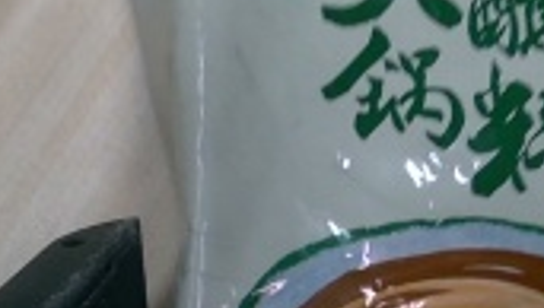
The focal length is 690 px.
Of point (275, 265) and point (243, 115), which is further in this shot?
point (243, 115)

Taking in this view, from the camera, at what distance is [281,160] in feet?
0.315

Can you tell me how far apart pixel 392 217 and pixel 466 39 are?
36 mm

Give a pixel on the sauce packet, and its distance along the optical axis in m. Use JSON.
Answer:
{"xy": [440, 154], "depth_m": 0.107}

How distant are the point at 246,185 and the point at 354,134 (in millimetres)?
25

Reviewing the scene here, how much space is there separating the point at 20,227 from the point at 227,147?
1.57 inches

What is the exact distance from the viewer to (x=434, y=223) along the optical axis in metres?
0.100

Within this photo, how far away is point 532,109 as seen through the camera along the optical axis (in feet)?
0.364

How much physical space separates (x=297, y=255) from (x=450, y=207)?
0.092 feet

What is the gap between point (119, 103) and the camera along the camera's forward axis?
124 mm

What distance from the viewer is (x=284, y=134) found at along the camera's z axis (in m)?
0.107

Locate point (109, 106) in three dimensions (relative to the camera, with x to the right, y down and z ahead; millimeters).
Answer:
(-27, -8, 124)

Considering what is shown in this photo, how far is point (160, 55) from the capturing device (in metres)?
0.127

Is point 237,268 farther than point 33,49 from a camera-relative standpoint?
No

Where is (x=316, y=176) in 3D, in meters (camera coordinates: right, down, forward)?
(0.006, 0.003, 0.094)

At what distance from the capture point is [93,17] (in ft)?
0.426

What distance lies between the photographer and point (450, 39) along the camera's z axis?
117 millimetres
